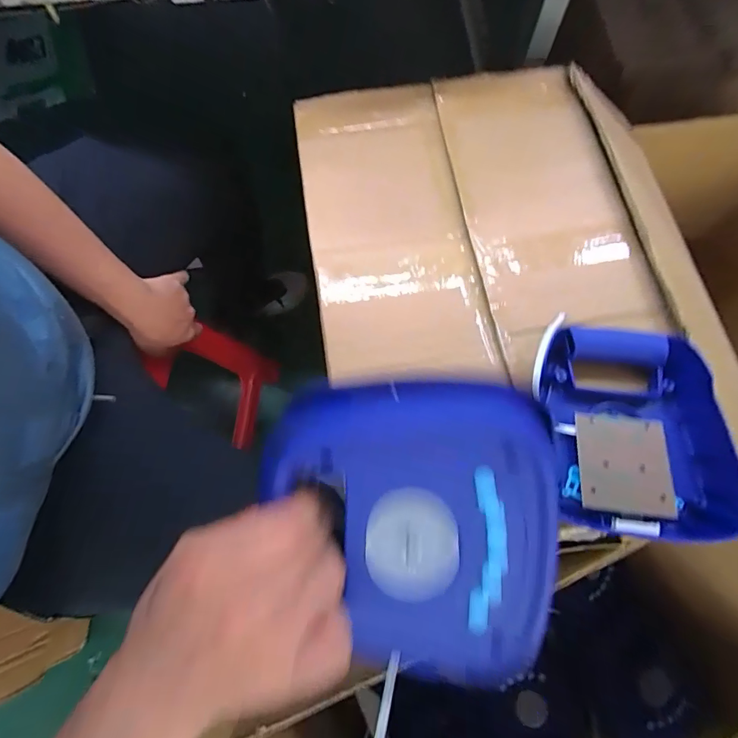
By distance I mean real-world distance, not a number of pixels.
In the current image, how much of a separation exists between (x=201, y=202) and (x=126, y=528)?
1.849ft

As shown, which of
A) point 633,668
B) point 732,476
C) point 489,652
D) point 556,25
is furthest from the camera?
point 556,25

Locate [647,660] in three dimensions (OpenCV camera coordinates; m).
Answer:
(0.450, 0.468, 0.671)

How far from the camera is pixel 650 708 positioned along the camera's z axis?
64.5cm

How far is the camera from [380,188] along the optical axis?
0.471 m

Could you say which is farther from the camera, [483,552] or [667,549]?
[667,549]

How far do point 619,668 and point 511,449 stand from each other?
0.720m

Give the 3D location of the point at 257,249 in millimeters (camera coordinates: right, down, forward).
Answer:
(-227, -247, 813)

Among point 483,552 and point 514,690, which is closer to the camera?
point 483,552

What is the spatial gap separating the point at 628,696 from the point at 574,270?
27.21 inches

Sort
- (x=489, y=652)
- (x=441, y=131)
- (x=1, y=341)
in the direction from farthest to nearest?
1. (x=441, y=131)
2. (x=1, y=341)
3. (x=489, y=652)

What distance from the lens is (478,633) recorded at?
0.770 feet

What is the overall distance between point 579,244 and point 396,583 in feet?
1.314

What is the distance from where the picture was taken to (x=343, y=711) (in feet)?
2.549

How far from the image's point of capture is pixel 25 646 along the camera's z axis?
703 mm

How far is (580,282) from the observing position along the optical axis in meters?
0.431

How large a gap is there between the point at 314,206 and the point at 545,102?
1.035 ft

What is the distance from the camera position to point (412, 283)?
448 millimetres

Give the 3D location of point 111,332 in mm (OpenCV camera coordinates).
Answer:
(-291, -43, 460)

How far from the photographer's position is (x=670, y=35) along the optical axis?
2.745 ft

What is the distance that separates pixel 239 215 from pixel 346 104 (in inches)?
13.80

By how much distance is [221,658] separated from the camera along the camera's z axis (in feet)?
0.697

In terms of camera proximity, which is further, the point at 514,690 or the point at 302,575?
the point at 514,690
